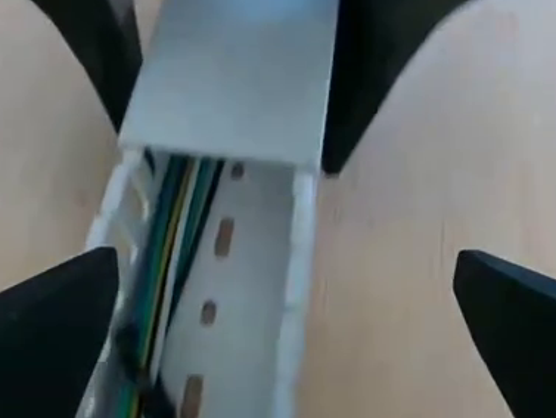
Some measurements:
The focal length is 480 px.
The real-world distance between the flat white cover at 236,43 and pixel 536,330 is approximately 9.4 centimeters.
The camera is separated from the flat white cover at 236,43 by 12.6 centimeters.
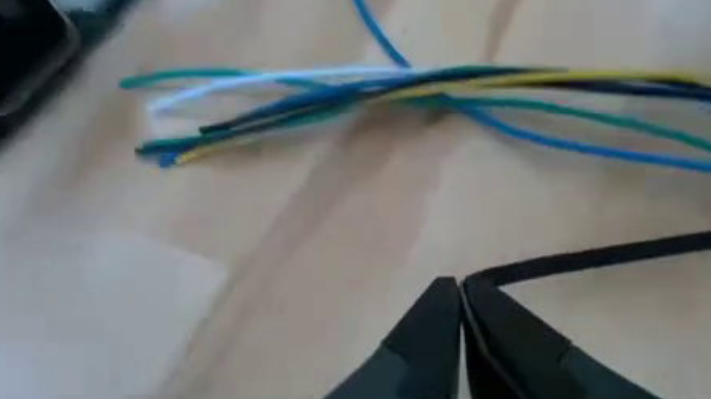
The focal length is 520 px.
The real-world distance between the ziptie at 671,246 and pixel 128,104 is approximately 17.7 centimeters.
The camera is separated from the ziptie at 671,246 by 12.8 centimeters.
